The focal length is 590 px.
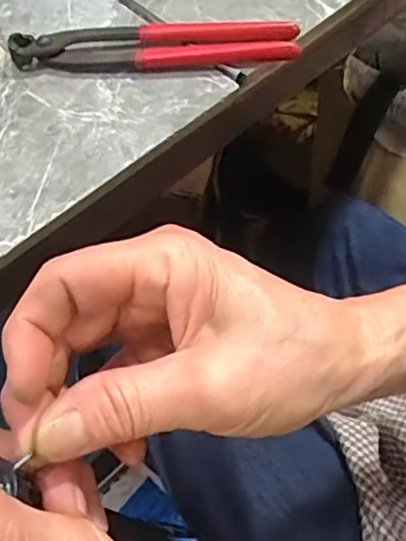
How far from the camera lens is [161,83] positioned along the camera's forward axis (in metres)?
0.396

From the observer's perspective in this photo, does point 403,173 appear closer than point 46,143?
No

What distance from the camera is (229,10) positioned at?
43.9 cm

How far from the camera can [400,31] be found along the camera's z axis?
688mm

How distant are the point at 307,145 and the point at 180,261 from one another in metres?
0.949

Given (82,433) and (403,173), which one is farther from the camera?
(403,173)

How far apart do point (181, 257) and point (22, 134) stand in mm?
229

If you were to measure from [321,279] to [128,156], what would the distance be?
372mm

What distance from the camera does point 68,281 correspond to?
0.628 feet

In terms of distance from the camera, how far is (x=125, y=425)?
190 mm

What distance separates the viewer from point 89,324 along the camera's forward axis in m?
0.205

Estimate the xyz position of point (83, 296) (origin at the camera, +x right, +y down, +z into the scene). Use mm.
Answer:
(-40, 9, 195)

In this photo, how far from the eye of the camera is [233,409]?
0.188 m

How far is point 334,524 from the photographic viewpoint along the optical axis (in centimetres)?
38.1

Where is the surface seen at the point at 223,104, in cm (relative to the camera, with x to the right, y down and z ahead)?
(1.4, -11.3, 39.4)

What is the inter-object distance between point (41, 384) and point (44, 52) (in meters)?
0.293

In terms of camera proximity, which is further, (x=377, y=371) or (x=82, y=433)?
(x=377, y=371)

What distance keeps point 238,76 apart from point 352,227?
0.305 metres

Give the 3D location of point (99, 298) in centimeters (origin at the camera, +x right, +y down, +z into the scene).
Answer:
(-3.5, 0.9, 19.7)

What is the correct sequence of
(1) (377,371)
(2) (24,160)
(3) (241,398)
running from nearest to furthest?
(3) (241,398) < (1) (377,371) < (2) (24,160)

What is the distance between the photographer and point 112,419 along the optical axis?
0.190 meters

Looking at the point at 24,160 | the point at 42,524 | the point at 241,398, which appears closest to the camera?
the point at 42,524

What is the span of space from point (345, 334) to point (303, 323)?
0.056 ft
